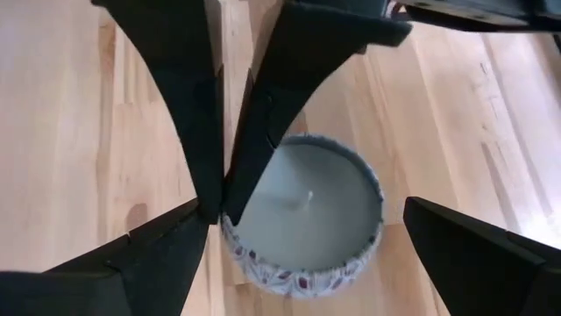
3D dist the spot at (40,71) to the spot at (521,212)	0.438m
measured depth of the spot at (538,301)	0.058m
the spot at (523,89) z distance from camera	0.290m
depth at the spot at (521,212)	0.257m
